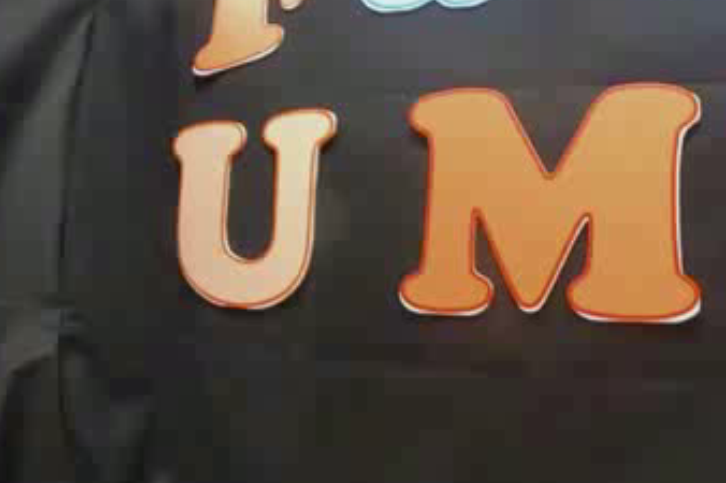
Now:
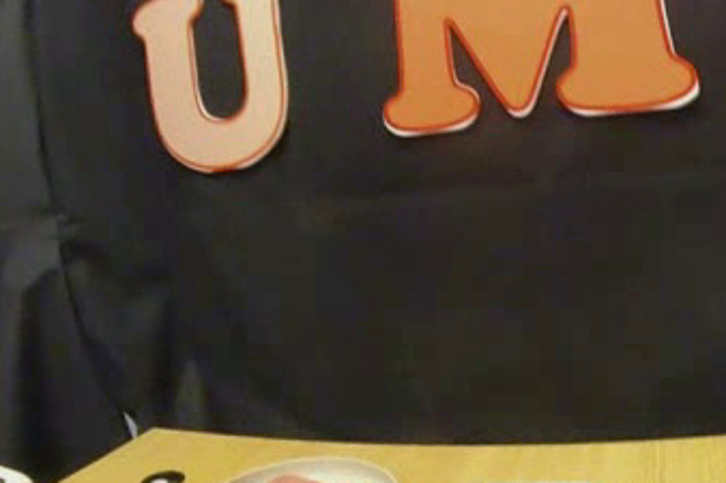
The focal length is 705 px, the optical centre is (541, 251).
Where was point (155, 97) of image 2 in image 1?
[182, 222]
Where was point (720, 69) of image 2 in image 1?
[722, 289]
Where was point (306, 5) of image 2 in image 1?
[343, 166]
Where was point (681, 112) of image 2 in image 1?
[680, 327]
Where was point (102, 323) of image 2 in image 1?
[84, 419]
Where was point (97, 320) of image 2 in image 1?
[81, 416]
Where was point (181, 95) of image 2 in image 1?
[208, 226]
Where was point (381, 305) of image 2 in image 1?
[363, 461]
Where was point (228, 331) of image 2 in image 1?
[207, 456]
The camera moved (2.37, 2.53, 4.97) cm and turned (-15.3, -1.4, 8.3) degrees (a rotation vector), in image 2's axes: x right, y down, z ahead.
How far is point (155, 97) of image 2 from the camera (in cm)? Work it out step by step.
In image 1: (182, 222)
Lens distortion: too large to triangulate
Depth by eye ≈ 95.1 cm
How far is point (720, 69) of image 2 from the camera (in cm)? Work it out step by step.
In image 1: (722, 289)
Lens distortion: too large to triangulate
Depth by eye ≈ 72.5 cm
